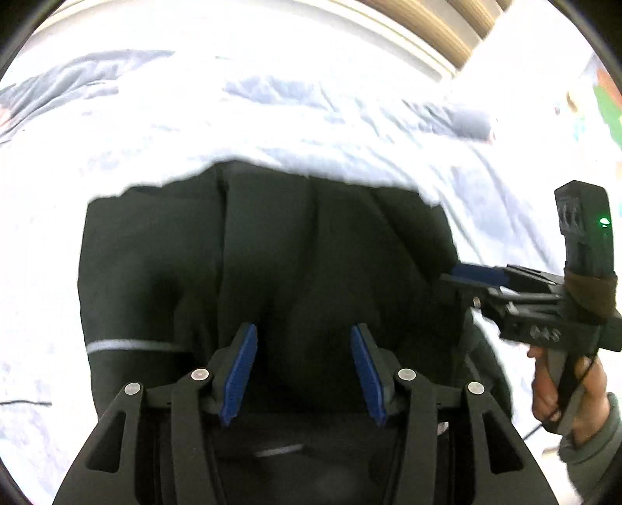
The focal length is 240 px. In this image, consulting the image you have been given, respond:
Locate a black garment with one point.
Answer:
(272,240)

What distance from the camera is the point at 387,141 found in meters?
0.48

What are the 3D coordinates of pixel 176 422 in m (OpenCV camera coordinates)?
(-0.037, 0.045, 0.051)

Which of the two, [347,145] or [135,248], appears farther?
[347,145]

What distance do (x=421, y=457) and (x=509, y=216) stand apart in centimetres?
64.4

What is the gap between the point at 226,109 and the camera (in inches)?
13.53

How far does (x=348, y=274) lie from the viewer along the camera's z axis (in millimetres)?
188

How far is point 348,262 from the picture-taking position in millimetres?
191

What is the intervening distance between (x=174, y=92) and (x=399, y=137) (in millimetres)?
509

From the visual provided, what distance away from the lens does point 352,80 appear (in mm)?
544

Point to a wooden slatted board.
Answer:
(447, 31)

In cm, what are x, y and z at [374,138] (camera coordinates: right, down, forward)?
(15.0, -28.0, 46.5)

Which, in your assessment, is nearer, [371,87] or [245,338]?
[245,338]

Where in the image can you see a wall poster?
(605, 104)

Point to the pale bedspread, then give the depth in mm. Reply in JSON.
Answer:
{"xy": [272, 116], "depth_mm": 376}

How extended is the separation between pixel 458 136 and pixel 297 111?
0.52 metres

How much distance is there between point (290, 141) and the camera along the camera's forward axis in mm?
356

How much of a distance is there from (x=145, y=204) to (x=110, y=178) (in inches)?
3.51

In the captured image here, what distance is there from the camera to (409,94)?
0.61 meters

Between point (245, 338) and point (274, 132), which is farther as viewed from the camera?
point (274, 132)

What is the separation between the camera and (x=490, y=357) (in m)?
0.28
